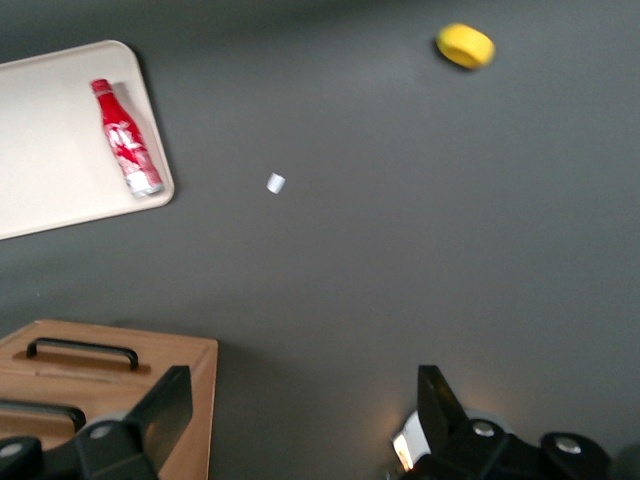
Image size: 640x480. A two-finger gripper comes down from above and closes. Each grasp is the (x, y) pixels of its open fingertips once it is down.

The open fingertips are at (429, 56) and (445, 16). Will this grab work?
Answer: No

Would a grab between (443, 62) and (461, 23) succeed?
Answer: Yes

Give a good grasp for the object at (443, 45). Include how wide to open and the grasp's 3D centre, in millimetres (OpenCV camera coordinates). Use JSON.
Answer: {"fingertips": [[460, 74], [467, 21]], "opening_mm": 78, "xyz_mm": [222, -306, 608]}

